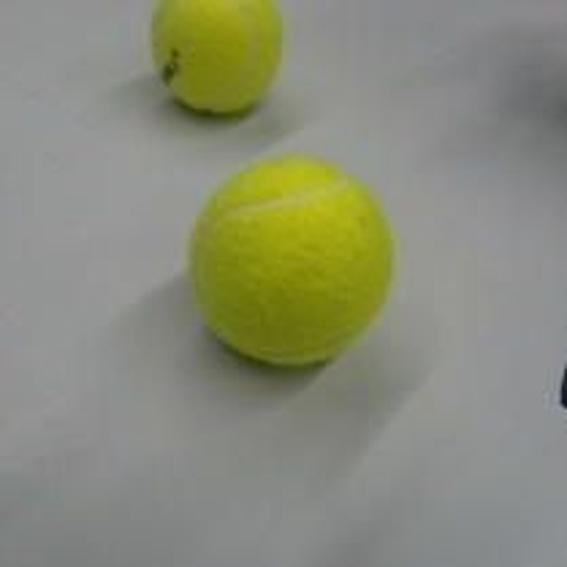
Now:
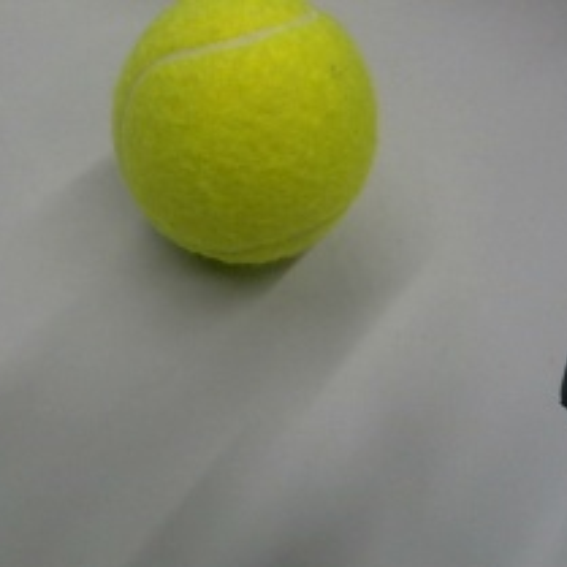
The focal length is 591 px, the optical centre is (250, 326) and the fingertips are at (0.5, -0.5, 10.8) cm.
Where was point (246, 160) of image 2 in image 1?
[295, 283]
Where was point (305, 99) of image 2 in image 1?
[340, 240]
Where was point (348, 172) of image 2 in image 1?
[372, 294]
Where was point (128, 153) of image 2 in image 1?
[203, 276]
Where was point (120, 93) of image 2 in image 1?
[198, 232]
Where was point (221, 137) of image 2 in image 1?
[277, 266]
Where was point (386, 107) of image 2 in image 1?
[398, 245]
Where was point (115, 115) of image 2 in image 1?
[192, 248]
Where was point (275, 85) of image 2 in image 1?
[319, 230]
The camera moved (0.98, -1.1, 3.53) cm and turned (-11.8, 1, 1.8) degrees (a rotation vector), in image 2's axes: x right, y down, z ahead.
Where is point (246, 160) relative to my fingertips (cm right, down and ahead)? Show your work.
Match in image 1: (295, 283)
Lens distortion: small
With the camera's turn undone = (295, 283) rotated by (11.8, -1, -1.8) degrees = (283, 156)
Shift in x = 283 − 246 = 37 px
Pixels from centre = 283 − 250 = 33 px
Depth = (focal length × move right − pixels from centre × move ahead) / shift = (591 × 0.98 − 33 × 3.53) / 37 = (579.18 − 116.49) / 37 = 462.69 / 37 = 12.5 cm
Right of the camera = (x − centre x) × depth / focal length = (246 − 250) × 12.5 / 591 = -0.1 cm
Down from the camera = (y − centre y) × depth / focal length = (160 − 326) × 12.5 / 591 = -3.5 cm
From the fingertips = (right, down, depth) − fingertips = (-0.1, -3.5, 12.5) − (0.5, -0.5, 10.8) = (-0.6, -3.0, 1.7) cm
Is that point where the fingertips would close? no
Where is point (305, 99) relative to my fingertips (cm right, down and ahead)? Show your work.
Match in image 1: (340, 240)
Lens distortion: small
With the camera's turn undone = (340, 240) rotated by (11.8, -1, -1.8) degrees = (329, 108)
Shift in x = 329 − 305 = 24 px
Pixels from centre = 329 − 250 = 79 px
Depth = (focal length × move right − pixels from centre × move ahead) / shift = (591 × 0.98 − 79 × 3.53) / 24 = (579.18 − 278.87) / 24 = 300.31 / 24 = 12.5 cm
Right of the camera = (x − centre x) × depth / focal length = (305 − 250) × 12.5 / 591 = 1.2 cm
Down from the camera = (y − centre y) × depth / focal length = (99 − 326) × 12.5 / 591 = -4.8 cm
From the fingertips = (right, down, depth) − fingertips = (1.2, -4.8, 12.5) − (0.5, -0.5, 10.8) = (0.7, -4.3, 1.7) cm
Is that point where the fingertips would close? no
